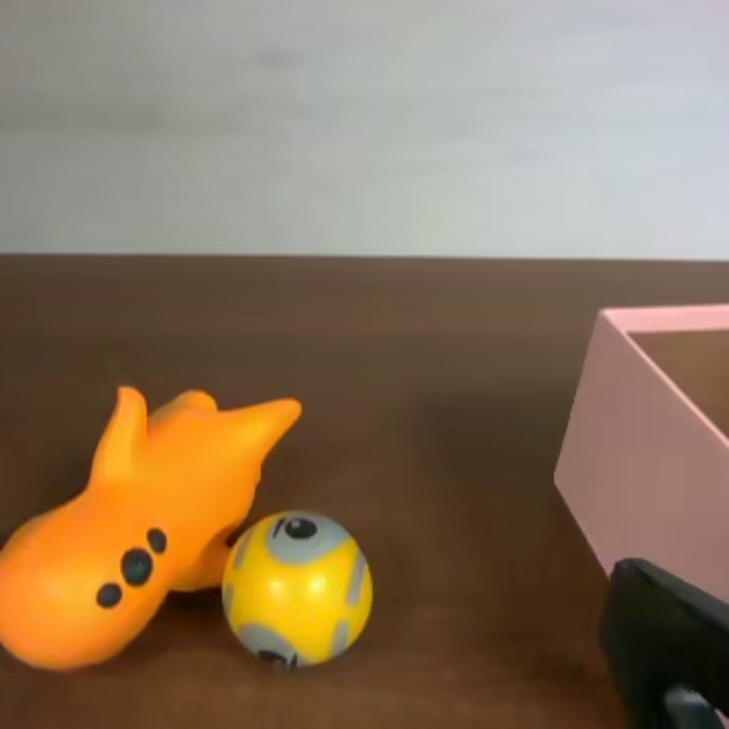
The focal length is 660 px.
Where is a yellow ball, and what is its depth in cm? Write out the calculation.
Location: (296, 585)
Edge pixels: (297, 512), (297, 666)
Size in the image = 666 - 512 = 154 px
Actual size ~ 5.6 cm
Distance from the camera = focal length * actual size / size in the image = 660 * 5.6 / 154 = 24.0 cm
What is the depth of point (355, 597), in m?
0.244
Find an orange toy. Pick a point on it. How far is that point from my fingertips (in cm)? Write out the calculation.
Where the fingertips would meet: at (290, 598), depth ~ 9.5 cm
Orange toy: at (92, 565), depth ~ 23.8 cm
Forward = object depth - fingertip depth = 23.8 - 9.5 = 14.3 cm
Right of the fingertips ~ -7.3 cm
Down from the fingertips ~ 3.9 cm
Straight-line distance = sqrt(forward**2 + right**2 + down**2) = sqrt(14.3**2 + (-7.3)**2 + 3.9**2) = 16.5 cm
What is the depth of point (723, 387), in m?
0.318
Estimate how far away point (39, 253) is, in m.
0.630
